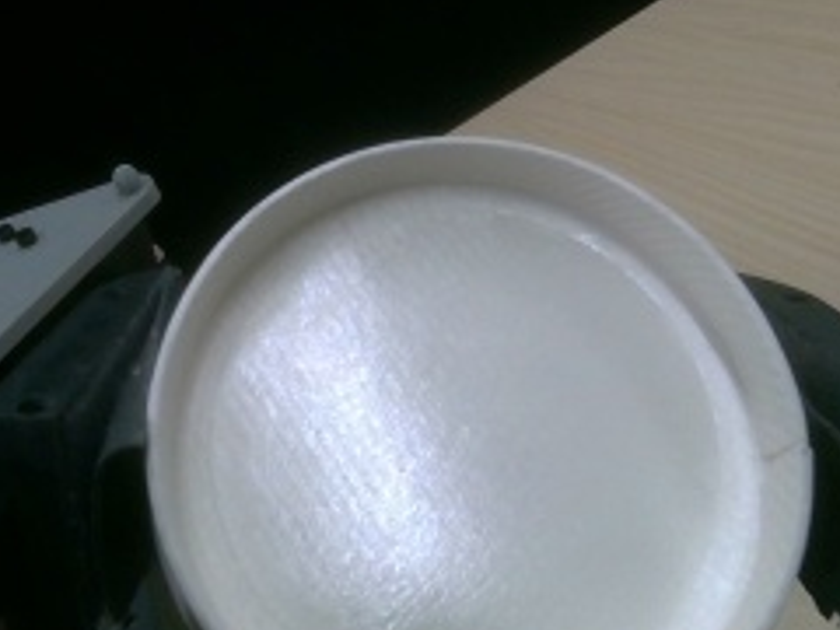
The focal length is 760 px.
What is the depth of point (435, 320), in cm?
8.1
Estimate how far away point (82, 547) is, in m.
0.07
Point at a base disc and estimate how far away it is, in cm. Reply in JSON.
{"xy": [477, 421], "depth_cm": 7.6}
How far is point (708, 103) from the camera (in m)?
0.42
